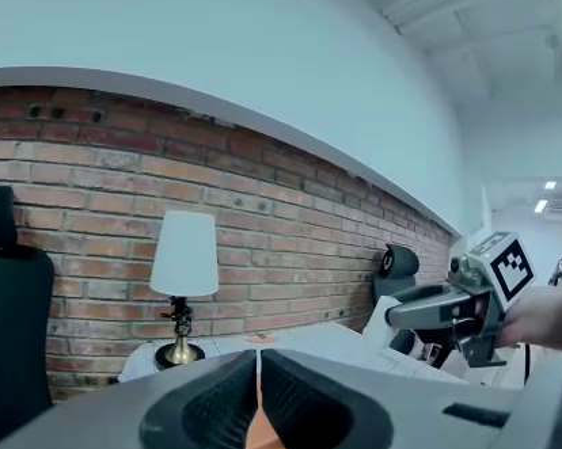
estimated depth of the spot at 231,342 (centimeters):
57.9
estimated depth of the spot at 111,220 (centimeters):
43.5
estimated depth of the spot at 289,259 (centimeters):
75.8
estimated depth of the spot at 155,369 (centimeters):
35.6
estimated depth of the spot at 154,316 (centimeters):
48.3
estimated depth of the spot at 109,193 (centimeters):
43.2
